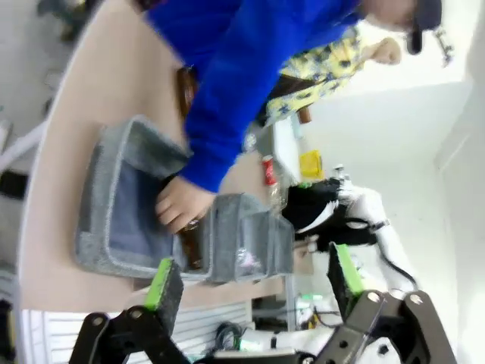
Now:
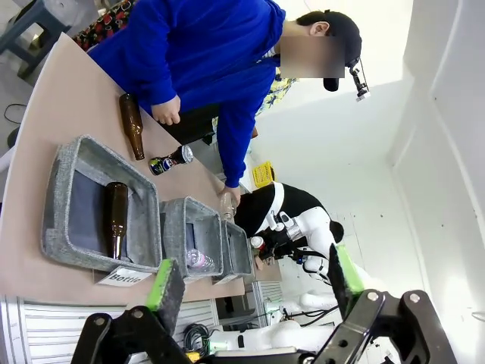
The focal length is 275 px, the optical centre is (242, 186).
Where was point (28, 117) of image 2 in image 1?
[64, 92]
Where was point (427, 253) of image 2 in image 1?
[460, 265]
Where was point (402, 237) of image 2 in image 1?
[439, 245]
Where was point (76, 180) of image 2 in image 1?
[121, 172]
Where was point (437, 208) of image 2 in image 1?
[478, 221]
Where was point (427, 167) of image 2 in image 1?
[475, 177]
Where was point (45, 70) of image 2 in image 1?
[88, 36]
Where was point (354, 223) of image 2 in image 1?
[394, 223]
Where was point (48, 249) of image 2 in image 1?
[82, 256]
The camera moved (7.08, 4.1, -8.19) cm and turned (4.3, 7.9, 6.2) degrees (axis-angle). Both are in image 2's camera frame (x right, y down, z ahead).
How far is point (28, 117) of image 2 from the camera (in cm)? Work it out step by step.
Same point in image 1: (64, 92)
Lens distortion: too large to triangulate
Depth ~ 38.8 cm
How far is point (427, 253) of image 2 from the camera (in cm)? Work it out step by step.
Same point in image 1: (460, 265)
Lens distortion: too large to triangulate
Depth ~ 288.6 cm
